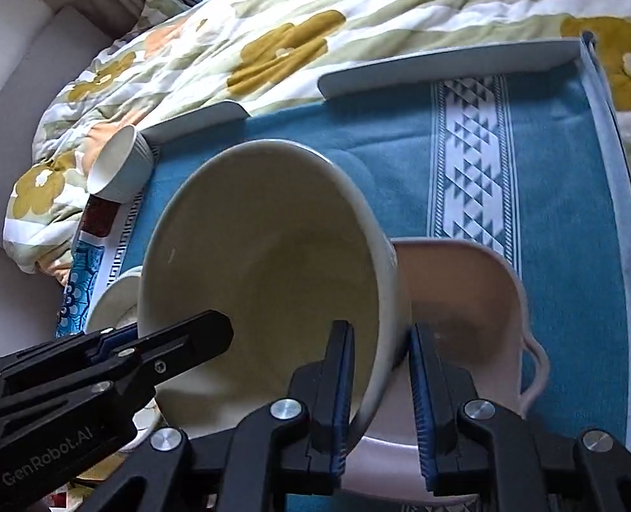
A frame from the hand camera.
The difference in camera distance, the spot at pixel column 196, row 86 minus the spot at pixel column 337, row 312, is 29.9 inches.
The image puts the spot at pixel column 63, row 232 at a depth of 37.8 inches.
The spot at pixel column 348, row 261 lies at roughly 6.2 inches from the camera.
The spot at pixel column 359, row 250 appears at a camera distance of 6.0 inches.
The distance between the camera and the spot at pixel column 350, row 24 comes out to 29.0 inches.
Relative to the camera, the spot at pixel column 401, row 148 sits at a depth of 12.9 inches.
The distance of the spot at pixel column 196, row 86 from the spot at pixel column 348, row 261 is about 37.0 inches.
